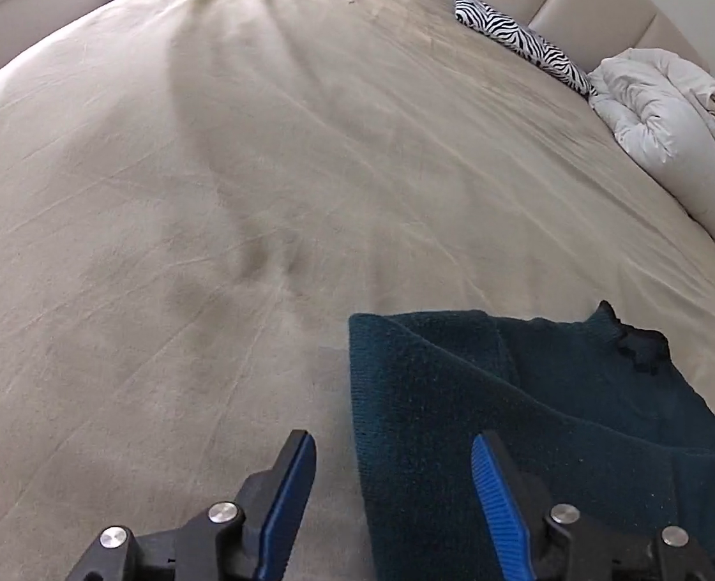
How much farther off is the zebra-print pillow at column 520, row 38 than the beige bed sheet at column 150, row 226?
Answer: 90.1 cm
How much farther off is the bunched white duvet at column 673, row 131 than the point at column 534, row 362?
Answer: 53.7 cm
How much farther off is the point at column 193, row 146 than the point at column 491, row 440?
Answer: 11.8 cm
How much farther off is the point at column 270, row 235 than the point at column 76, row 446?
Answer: 9.2 cm
